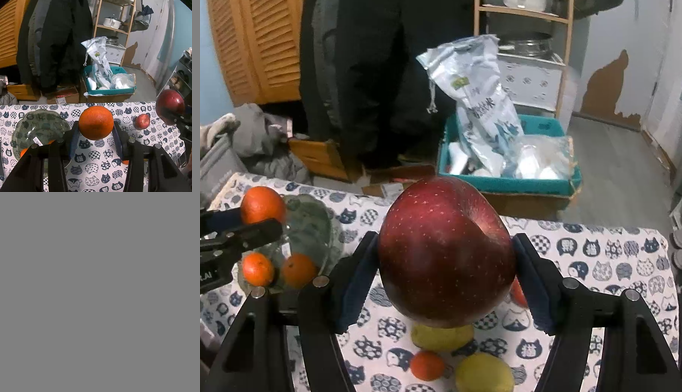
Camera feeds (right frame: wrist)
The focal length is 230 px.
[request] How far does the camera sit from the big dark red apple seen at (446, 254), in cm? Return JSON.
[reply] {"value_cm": 9.0}
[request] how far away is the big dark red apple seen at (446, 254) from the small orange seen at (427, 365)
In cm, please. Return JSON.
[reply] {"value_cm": 23.8}
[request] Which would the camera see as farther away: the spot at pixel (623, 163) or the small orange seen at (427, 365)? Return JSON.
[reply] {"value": "spot at pixel (623, 163)"}
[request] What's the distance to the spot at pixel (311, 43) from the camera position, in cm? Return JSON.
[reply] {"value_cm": 46.8}
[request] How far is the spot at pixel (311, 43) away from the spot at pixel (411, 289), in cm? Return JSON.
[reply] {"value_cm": 69.1}
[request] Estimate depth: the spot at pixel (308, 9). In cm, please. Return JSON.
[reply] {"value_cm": 41.4}
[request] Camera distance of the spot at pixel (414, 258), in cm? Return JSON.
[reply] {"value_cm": 9.3}
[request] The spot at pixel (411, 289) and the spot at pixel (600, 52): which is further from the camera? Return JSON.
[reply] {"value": "spot at pixel (600, 52)"}
